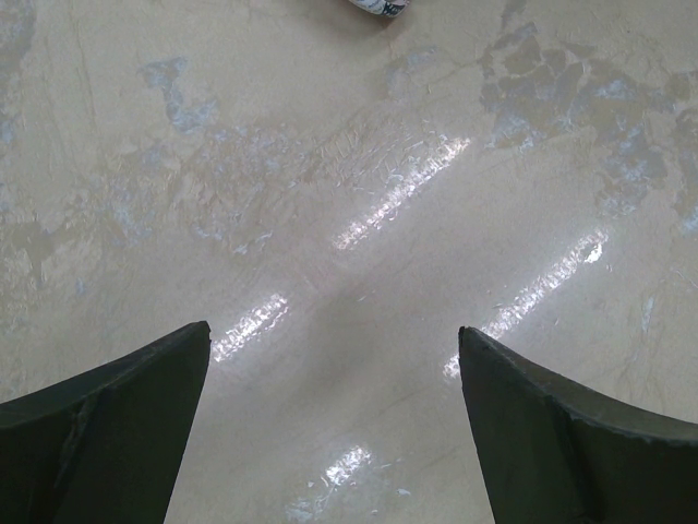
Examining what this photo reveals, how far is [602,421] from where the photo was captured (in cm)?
7.1

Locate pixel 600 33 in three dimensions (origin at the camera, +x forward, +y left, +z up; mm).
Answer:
(286, -166, 158)

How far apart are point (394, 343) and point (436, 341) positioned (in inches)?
1.07

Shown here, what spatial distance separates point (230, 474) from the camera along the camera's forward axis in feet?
0.876

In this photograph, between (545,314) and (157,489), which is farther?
(545,314)

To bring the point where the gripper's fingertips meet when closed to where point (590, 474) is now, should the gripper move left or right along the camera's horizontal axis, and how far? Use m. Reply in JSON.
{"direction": "right", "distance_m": 0.045}

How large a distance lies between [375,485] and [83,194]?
0.269 m

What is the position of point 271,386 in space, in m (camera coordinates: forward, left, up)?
(0.271, 0.054, -0.077)

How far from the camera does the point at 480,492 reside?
266 mm

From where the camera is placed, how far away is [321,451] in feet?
0.878

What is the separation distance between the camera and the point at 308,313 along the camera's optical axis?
27.4 cm

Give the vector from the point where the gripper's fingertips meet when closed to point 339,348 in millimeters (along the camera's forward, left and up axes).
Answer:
(124, 2, -29)

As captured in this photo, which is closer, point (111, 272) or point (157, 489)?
point (157, 489)

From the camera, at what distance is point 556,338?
272 millimetres

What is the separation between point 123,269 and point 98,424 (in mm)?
221

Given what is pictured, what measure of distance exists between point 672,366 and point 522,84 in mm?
208

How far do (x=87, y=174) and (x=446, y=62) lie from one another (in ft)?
0.827

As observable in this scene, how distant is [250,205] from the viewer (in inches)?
11.00

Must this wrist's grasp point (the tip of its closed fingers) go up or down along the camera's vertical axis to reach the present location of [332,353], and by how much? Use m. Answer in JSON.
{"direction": "down", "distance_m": 0.032}

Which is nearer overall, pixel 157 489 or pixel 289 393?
pixel 157 489

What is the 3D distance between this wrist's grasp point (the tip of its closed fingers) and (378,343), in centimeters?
12.9

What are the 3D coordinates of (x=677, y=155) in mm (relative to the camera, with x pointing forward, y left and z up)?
(280, -214, 73)

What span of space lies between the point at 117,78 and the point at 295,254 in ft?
0.565

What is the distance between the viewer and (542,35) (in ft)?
0.940

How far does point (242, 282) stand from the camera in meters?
0.276
